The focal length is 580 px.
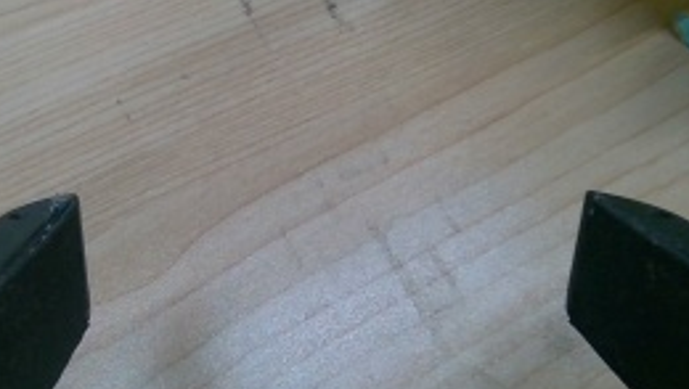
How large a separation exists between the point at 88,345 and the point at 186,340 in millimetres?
23

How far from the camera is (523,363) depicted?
0.12m

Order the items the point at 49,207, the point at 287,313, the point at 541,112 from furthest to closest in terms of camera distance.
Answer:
1. the point at 541,112
2. the point at 287,313
3. the point at 49,207

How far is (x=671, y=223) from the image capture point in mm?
88

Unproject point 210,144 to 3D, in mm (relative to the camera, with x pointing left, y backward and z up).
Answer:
(35, -145, 13)

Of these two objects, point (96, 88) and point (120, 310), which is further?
point (96, 88)

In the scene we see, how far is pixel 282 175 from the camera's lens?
0.464 ft

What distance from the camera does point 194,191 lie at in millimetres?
140

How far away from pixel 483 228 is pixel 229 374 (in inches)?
2.58

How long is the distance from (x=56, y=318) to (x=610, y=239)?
8.4cm

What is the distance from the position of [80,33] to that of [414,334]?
4.94 inches

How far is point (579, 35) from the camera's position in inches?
6.20

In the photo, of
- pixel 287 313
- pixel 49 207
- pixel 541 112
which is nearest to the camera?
pixel 49 207

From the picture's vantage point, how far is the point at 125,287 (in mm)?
130

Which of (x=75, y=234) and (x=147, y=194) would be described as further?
(x=147, y=194)

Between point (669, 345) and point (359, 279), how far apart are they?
6.3 cm

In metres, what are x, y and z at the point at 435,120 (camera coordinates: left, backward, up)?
(-0.022, -0.147, 0.018)

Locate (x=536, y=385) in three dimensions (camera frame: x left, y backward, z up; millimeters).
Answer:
(-38, -123, -39)

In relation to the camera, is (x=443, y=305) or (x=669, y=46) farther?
(x=669, y=46)

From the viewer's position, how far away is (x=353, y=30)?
6.27 inches

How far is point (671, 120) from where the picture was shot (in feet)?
0.48

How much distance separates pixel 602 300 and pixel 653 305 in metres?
0.01

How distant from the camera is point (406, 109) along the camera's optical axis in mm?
149
